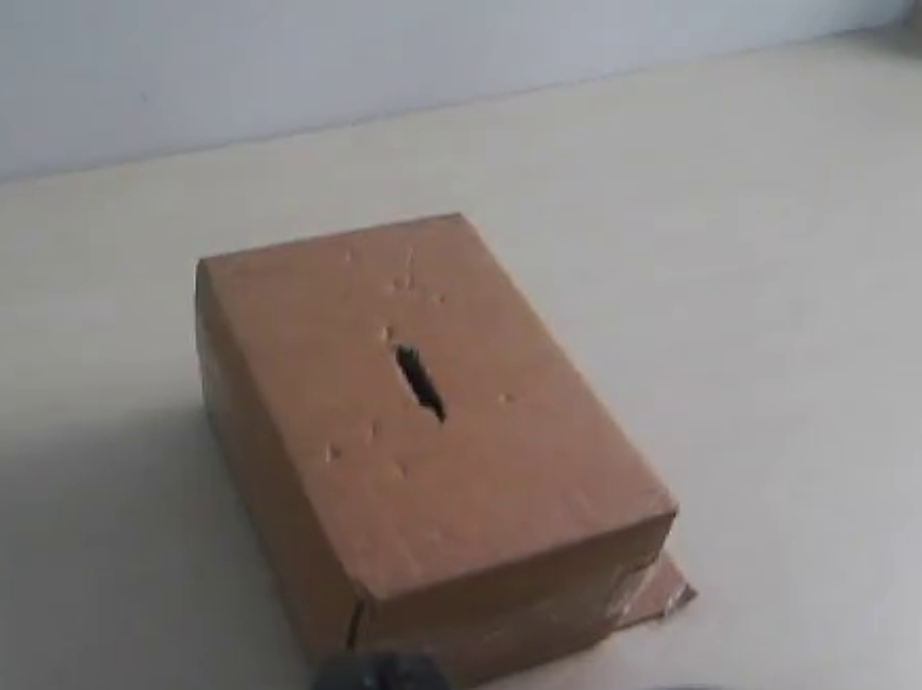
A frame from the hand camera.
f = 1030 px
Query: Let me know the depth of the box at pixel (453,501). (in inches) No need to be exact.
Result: Roughly 15in from the viewpoint.
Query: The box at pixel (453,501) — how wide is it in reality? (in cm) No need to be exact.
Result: 15cm or so.
